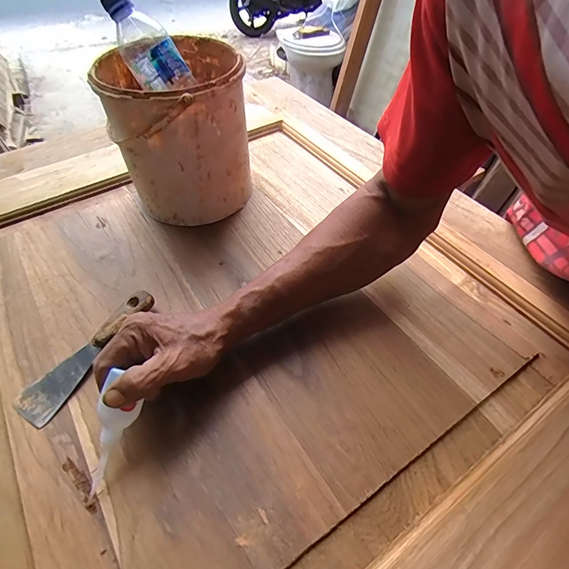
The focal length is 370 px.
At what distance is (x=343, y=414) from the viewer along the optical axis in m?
0.361

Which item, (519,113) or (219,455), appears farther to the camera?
(219,455)

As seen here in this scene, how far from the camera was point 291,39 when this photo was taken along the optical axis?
244.9 cm

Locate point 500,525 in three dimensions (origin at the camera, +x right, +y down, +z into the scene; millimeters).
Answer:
(175, 195, 298)

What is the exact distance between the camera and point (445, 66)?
0.275 meters

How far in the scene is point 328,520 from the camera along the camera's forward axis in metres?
0.306

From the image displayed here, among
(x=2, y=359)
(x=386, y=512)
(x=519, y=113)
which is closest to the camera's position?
(x=519, y=113)

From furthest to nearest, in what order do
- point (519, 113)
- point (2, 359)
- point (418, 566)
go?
point (2, 359)
point (418, 566)
point (519, 113)

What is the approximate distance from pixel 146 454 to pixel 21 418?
13.4 cm

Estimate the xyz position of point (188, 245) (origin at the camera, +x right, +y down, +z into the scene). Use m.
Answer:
(-0.133, -0.055, 0.511)

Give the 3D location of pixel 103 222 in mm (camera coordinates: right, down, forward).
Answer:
(-260, -89, 531)

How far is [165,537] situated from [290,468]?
0.373 feet

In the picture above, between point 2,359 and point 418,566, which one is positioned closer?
point 418,566

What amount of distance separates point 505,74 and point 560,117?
0.044 metres

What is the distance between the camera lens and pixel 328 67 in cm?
230.3

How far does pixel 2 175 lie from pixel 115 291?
13.78 inches

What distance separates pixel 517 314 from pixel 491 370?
0.095 metres

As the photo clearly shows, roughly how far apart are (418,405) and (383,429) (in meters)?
0.046

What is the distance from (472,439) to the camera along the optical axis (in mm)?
352

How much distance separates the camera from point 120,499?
31.5 cm

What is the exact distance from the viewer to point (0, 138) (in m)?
1.941

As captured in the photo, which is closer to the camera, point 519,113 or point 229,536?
point 519,113

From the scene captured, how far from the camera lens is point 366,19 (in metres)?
2.035
